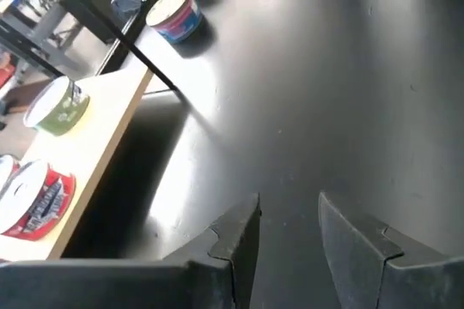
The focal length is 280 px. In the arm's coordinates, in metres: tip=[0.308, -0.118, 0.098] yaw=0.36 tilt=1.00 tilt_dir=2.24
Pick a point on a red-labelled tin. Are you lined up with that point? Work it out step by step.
Red-labelled tin: pixel (29, 206)
Where the gripper would land if it went straight down: (349, 261)
Gap right in the image ≈ -0.283 m
Gap up in the image ≈ 0.064 m
Image right, in the arm's axes = (cos(yaw), sin(yaw)) = (cos(0.36), sin(0.36)) = (0.936, 0.352)
Image up, in the arm's axes = (-sin(yaw), cos(yaw)) = (-0.352, 0.936)
Move = gap right × image right + gap up × image up = -0.283 × (0.936, 0.352) + 0.064 × (-0.352, 0.936) = (-0.287, -0.040) m
Target = tip + move = (0.308, -0.118) + (-0.287, -0.040) = (0.021, -0.158) m
Length of the move = √((-0.287)² + (-0.040)²) = 0.290 m
Lined up (within 0.02 m)? 0.290 ≥ 0.02, so no
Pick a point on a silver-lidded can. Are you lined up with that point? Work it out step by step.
Silver-lidded can: pixel (58, 106)
Where the gripper would land if it went straight down: (349, 261)
Gap right in the image ≈ -0.331 m
Gap up in the image ≈ 0.212 m
Image right, in the arm's axes = (cos(yaw), sin(yaw)) = (cos(0.36), sin(0.36)) = (0.936, 0.352)
Image up, in the arm's axes = (-sin(yaw), cos(yaw)) = (-0.352, 0.936)
Move = gap right × image right + gap up × image up = -0.331 × (0.936, 0.352) + 0.212 × (-0.352, 0.936) = (-0.384, 0.082) m
Target = tip + move = (0.308, -0.118) + (-0.384, 0.082) = (-0.076, -0.036) m
Length of the move = √((-0.384)² + 0.082²) = 0.393 m
Lined up (within 0.02 m)? 0.393 ≥ 0.02, so no
